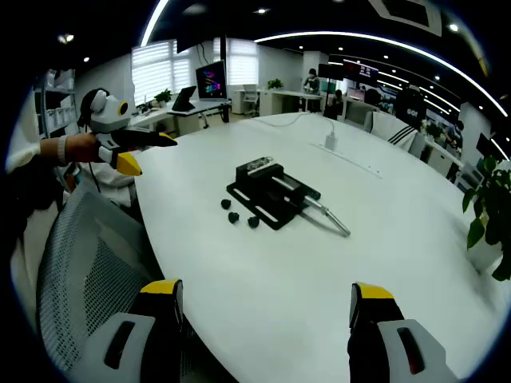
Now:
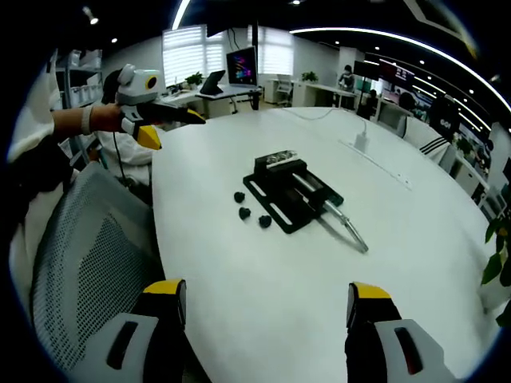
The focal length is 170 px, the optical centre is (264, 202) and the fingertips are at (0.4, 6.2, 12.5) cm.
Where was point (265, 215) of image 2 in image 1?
[252, 216]
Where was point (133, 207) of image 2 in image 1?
[125, 224]
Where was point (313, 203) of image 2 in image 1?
[294, 200]
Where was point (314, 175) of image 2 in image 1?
[291, 177]
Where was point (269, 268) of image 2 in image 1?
[263, 262]
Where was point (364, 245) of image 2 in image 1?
[346, 230]
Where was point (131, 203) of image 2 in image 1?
[123, 220]
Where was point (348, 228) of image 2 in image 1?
[329, 217]
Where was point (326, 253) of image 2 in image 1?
[312, 242]
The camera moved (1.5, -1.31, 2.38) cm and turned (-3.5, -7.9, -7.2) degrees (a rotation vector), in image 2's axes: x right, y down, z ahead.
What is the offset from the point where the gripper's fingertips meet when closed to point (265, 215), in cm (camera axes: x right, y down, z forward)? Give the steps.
Match in image 1: (252, 216)
Lens distortion: too large to triangulate
Depth: about 26.6 cm
Right of the camera = (x - centre x) * depth / focal length = (265 - 264) * 26.6 / 170 = 0.2 cm
Down from the camera = (y - centre y) * depth / focal length = (215 - 202) * 26.6 / 170 = 2.0 cm
Offset = (right, down, depth) - fingertips = (0.2, 2.0, 26.6) - (0.4, 6.2, 12.5) = (-0.2, -4.2, 14.1) cm
Between the fingers? no
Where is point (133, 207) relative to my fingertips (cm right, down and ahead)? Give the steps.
Match in image 1: (125, 224)
Lens distortion: too large to triangulate
Depth: about 23.4 cm
Right of the camera: about -23.0 cm
Down from the camera: about 0.8 cm
Offset = (right, down, depth) - fingertips = (-23.0, 0.8, 23.4) - (0.4, 6.2, 12.5) = (-23.4, -5.4, 10.9) cm
Between the fingers? no
